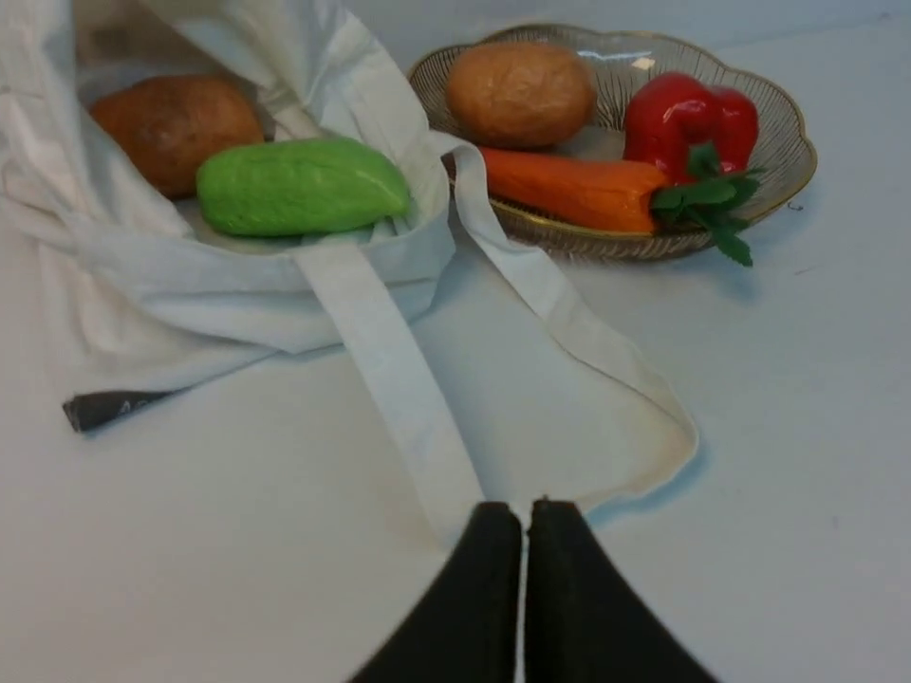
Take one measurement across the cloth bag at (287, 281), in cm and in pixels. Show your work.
Physical size: about 18.9 cm
Edge pixels: (142, 407), (455, 138)
Size in pixels = sqrt((455 - 142)^2 + (407 - 138)^2) = 413 px
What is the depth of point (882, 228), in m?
0.519
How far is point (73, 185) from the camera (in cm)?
34.3
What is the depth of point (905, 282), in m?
0.481
